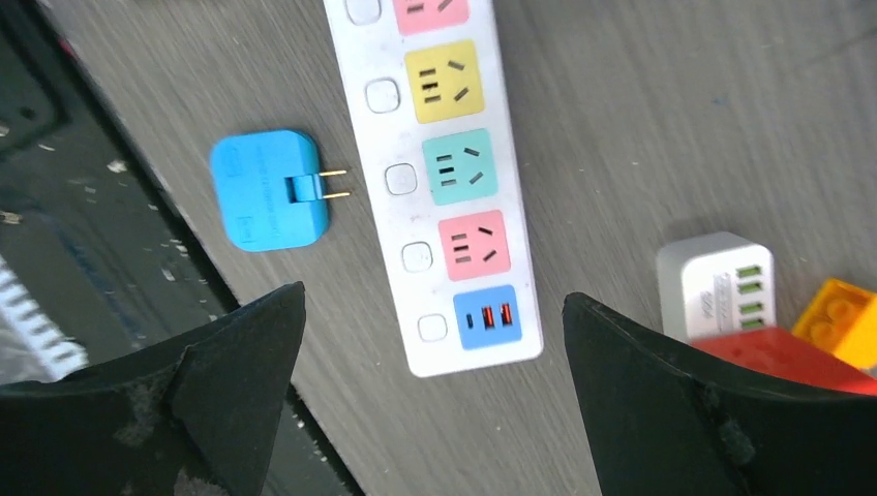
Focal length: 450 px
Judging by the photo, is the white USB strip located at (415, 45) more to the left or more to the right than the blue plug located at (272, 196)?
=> right
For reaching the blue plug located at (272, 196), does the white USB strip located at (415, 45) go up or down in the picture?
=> down
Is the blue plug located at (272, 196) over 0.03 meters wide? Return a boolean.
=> true
